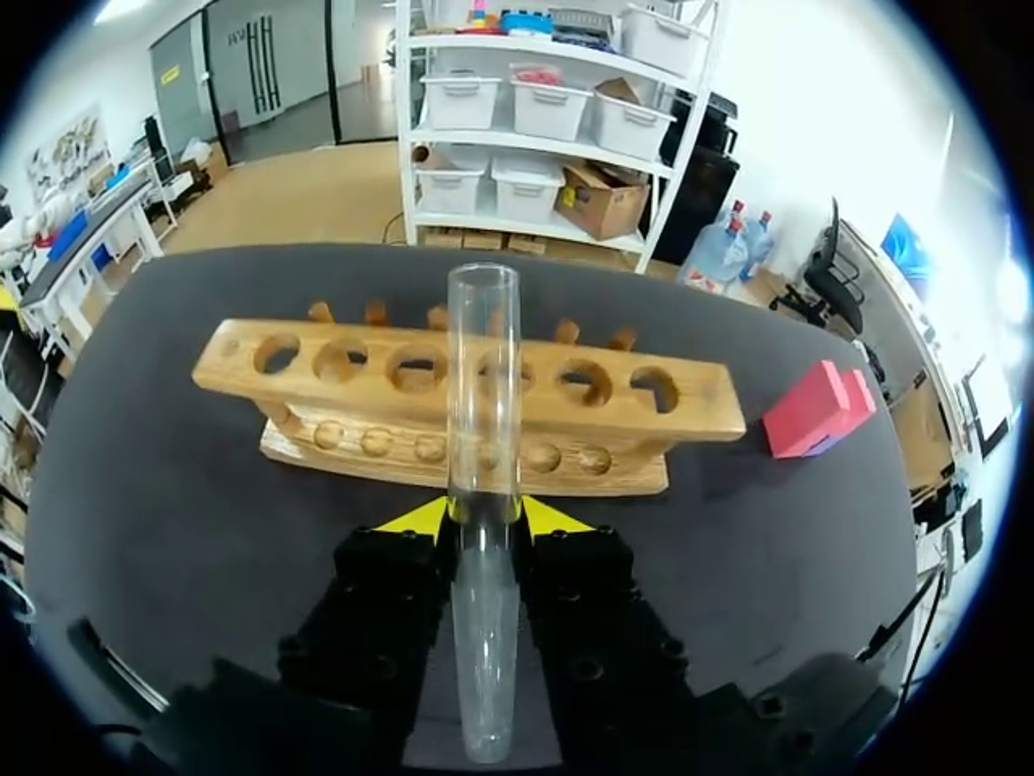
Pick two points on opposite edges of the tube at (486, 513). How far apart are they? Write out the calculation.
True size ≈ 2.0 cm
Opposite edges: (449, 513), (519, 513)
Apparent size = 519 - 449 = 70 px
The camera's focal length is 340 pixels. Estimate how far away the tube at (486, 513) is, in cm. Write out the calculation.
Distance = focal length * true size / apparent size = 340 * 2.0 / 70 = 9.7 cm
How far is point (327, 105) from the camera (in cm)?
216.4
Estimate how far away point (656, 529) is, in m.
0.172
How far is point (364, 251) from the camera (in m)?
0.290
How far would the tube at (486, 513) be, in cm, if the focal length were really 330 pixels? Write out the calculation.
Distance = focal length * true size / apparent size = 330 * 2.0 / 70 = 9.4 cm
